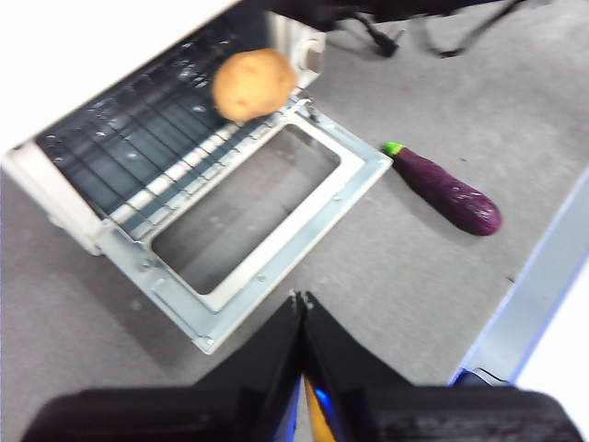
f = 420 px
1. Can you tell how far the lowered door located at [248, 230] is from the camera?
About 48.3 cm from the camera.
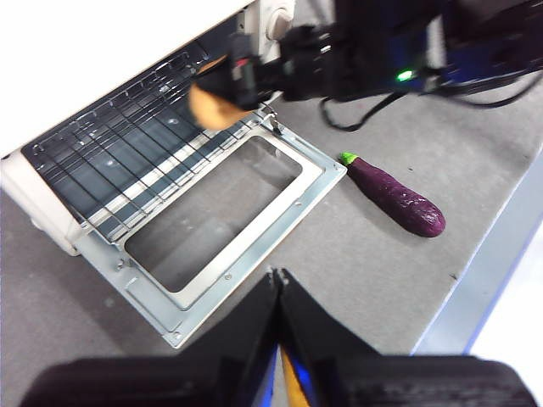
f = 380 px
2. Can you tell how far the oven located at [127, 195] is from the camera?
About 45.3 cm from the camera.
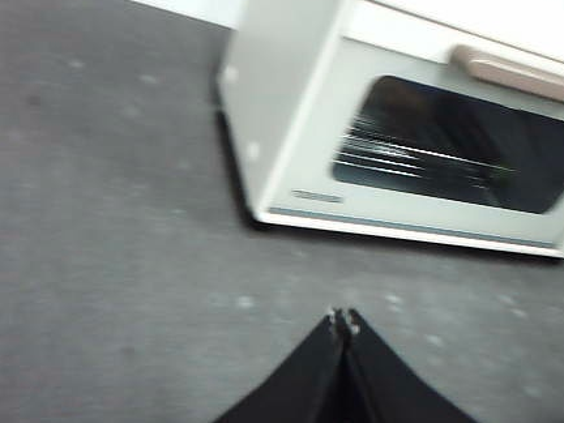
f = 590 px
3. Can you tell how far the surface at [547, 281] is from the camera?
About 55.3 cm from the camera.
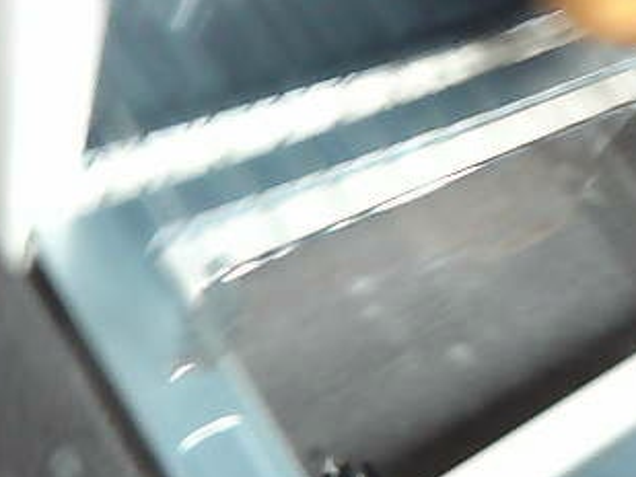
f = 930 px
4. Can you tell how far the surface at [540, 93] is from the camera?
About 37.4 cm from the camera.
